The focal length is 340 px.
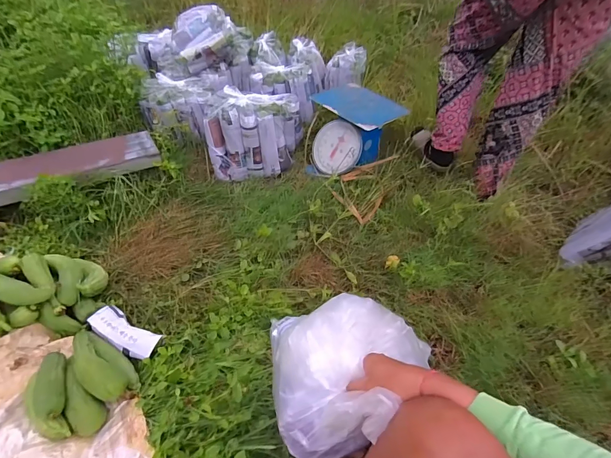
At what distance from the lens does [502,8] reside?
0.882 metres

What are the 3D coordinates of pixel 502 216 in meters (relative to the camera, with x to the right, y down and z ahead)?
(0.598, -0.038, 1.045)

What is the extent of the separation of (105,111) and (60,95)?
136mm

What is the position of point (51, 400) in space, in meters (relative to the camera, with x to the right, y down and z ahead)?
(-0.497, 0.336, 0.673)

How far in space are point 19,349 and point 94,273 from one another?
0.220 m

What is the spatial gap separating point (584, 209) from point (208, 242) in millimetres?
1363

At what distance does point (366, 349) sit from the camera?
54.1 cm

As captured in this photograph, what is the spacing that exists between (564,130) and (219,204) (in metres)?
1.422

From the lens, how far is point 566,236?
1.131 metres

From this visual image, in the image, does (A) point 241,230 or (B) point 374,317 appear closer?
(B) point 374,317

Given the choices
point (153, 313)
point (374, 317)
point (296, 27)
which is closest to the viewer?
point (374, 317)

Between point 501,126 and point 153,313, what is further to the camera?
point 501,126

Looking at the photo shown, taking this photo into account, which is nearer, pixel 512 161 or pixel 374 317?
pixel 374 317

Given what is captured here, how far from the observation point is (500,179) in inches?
47.38

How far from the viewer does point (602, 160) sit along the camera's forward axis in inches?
52.25

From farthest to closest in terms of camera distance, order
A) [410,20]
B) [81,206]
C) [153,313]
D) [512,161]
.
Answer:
[410,20] > [512,161] > [81,206] > [153,313]

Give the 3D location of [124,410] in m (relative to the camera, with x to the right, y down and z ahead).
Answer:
(-0.375, 0.376, 0.715)

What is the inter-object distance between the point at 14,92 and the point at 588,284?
187.4 centimetres

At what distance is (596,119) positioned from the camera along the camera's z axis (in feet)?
4.517

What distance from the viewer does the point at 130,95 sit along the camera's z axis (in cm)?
126.8

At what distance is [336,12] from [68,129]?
1599mm

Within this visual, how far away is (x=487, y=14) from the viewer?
0.921 meters

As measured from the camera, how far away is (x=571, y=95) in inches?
55.91
